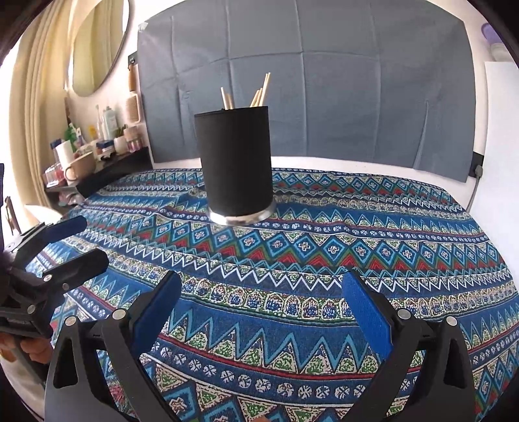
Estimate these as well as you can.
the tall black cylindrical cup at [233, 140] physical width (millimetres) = 100
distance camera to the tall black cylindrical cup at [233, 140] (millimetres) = 240
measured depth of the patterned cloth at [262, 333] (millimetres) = 153
